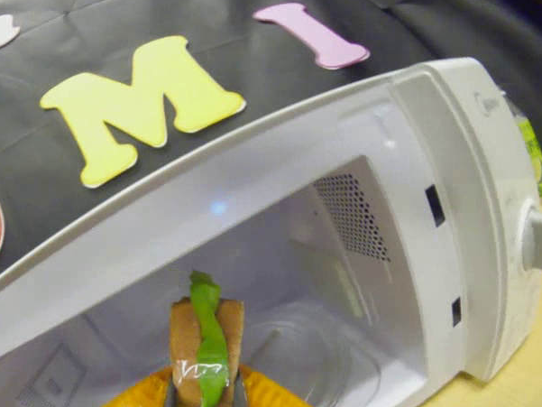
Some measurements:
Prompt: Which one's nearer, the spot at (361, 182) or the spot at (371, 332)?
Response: The spot at (361, 182).

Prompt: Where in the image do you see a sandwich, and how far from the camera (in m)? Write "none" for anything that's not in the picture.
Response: (206, 362), 0.105 m

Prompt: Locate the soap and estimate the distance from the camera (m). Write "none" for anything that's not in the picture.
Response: none

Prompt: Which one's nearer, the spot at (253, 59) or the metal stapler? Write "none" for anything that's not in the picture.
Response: none

